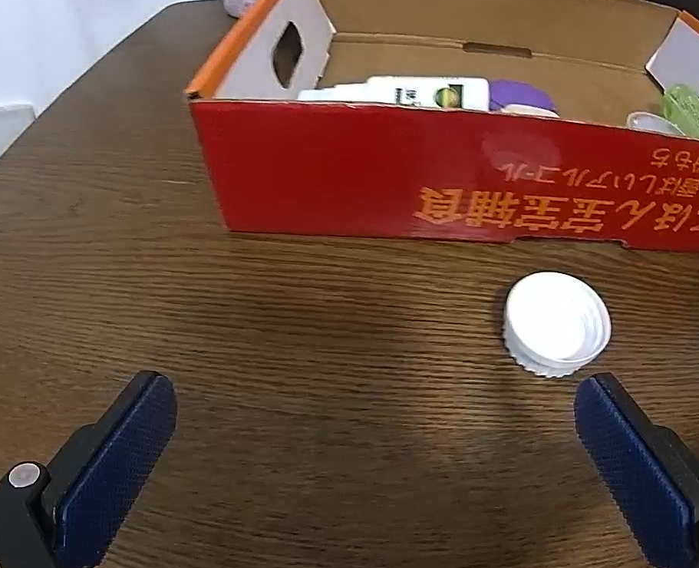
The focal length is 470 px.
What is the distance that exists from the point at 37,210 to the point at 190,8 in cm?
32.7

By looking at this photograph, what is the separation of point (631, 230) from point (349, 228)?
0.423 ft

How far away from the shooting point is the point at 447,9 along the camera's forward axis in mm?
315

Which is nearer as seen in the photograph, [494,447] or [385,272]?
[494,447]

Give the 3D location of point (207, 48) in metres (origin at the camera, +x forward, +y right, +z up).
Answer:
(0.352, -0.123, 0.196)

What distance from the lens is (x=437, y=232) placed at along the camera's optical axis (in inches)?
7.87

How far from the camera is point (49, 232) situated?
0.22 meters

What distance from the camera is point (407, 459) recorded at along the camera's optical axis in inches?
5.76

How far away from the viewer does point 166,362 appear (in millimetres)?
170

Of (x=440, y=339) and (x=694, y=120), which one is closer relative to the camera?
(x=440, y=339)

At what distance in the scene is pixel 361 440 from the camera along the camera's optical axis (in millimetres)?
151

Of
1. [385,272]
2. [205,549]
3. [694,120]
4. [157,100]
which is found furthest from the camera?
[157,100]

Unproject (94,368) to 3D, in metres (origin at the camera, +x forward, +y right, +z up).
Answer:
(0.167, -0.101, -0.036)

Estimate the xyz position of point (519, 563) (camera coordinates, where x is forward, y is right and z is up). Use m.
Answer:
(0.121, 0.050, -0.088)

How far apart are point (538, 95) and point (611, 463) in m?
0.24

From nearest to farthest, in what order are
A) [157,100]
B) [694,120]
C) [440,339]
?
[440,339] → [694,120] → [157,100]

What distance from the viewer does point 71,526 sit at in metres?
0.06

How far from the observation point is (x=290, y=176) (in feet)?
0.59

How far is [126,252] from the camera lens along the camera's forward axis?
0.677 feet

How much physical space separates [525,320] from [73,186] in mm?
249

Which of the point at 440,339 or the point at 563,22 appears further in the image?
the point at 563,22

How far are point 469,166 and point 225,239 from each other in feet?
0.37

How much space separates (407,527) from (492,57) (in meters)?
0.33
